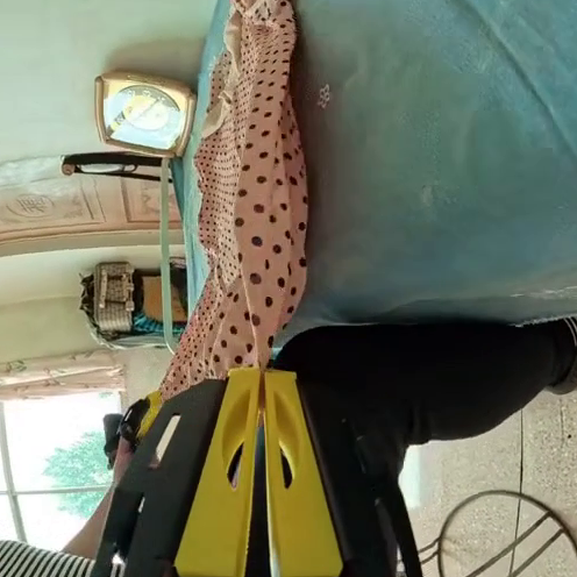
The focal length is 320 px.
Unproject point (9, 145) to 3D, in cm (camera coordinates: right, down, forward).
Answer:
(-96.7, -60.0, 88.8)

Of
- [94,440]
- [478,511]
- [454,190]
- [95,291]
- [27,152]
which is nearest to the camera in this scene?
[454,190]

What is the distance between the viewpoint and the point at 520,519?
0.403 m

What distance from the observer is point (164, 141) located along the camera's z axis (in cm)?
103.1

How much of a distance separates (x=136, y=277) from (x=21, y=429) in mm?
1891

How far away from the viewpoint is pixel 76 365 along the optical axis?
2228 mm

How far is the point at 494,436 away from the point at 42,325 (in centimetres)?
308.1

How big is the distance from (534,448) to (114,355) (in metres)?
2.706

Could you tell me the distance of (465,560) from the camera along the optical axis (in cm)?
47.2

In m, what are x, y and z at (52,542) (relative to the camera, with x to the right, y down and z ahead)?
(-2.283, 2.274, 1.895)

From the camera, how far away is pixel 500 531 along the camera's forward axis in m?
0.429

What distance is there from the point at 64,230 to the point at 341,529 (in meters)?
2.102

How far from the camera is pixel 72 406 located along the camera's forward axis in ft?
7.584

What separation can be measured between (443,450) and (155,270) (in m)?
2.151

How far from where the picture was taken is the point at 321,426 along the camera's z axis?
8.5cm

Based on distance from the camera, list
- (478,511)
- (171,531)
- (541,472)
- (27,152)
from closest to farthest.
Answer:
1. (171,531)
2. (541,472)
3. (478,511)
4. (27,152)

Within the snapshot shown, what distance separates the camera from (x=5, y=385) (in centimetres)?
203.7

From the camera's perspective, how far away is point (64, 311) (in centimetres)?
238.9

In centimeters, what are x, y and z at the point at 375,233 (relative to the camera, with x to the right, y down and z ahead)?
(4.7, -3.1, 17.8)

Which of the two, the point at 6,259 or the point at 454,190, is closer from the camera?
the point at 454,190

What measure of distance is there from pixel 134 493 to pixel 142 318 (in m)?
2.199

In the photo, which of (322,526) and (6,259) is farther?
(6,259)

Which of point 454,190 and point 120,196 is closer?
point 454,190
